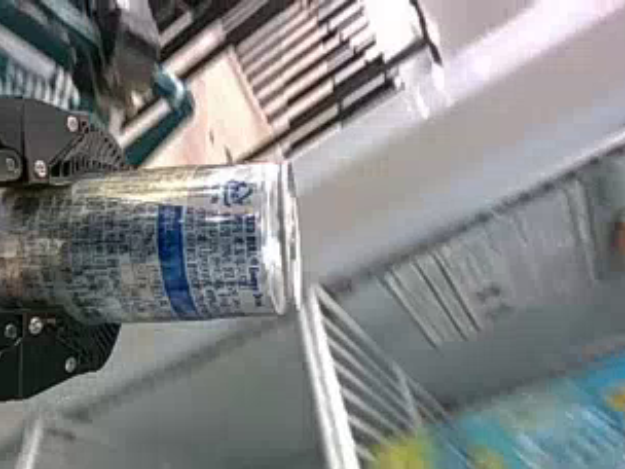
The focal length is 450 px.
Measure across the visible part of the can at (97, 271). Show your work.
True size ≈ 4.9 cm
Endpoints: (92, 180), (100, 322)
Apparent size = √((100 − 92)² + (322 − 180)²) = 142 px
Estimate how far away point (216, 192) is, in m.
0.14
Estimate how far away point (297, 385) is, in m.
0.35
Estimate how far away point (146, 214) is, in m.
0.14
